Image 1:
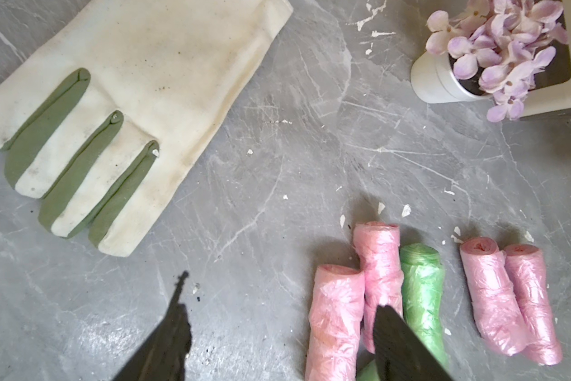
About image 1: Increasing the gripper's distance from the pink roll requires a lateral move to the left.
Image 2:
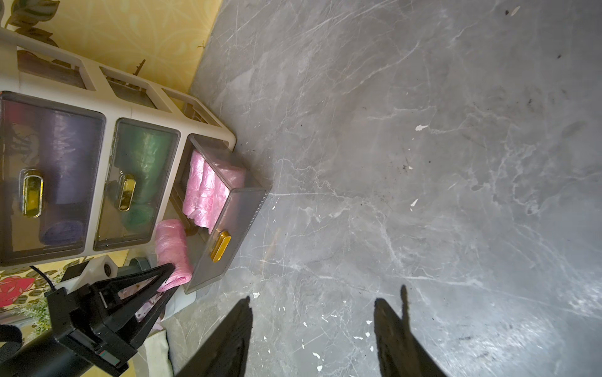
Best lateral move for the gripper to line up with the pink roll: left.
